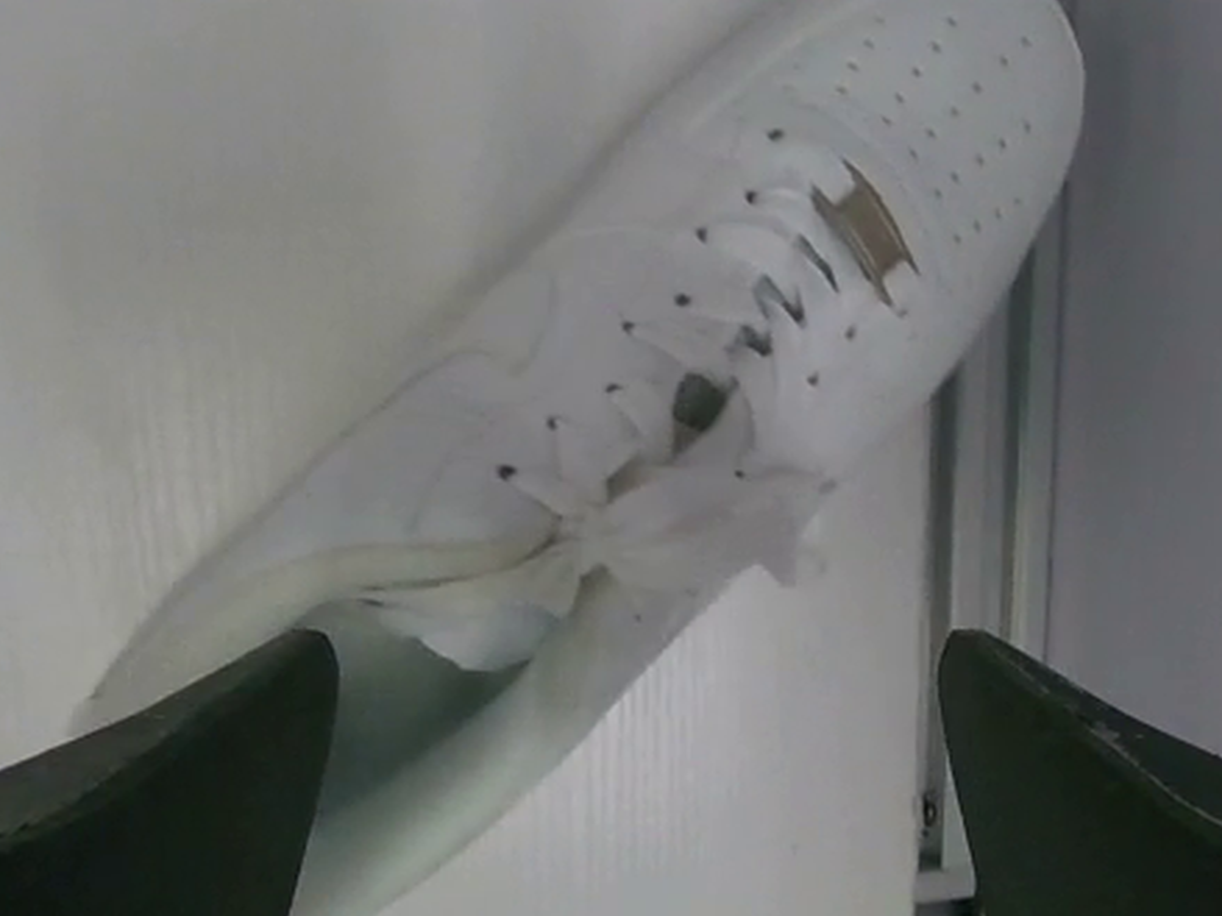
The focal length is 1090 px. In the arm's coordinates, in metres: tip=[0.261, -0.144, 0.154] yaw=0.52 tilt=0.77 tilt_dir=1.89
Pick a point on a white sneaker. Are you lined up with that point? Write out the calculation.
White sneaker: at (769, 277)
Where the gripper would land if lowered vertically: (583, 577)
Error right in the image ≈ 0.042 m
Error up in the image ≈ 0.057 m
Image right, in the arm's axes = (cos(yaw), sin(yaw)) = (cos(0.52), sin(0.52)) = (0.868, 0.497)
Image up, in the arm's axes = (-sin(yaw), cos(yaw)) = (-0.497, 0.868)
Move = error right × image right + error up × image up = 0.042 × (0.868, 0.497) + 0.057 × (-0.497, 0.868) = (0.008, 0.070) m
Goal = tip + move = (0.261, -0.144) + (0.008, 0.070) = (0.269, -0.074) m
Distance to move = √(0.008² + 0.070²) = 0.070 m
Lined up (within 0.02 m)? 0.070 ≥ 0.02, so no
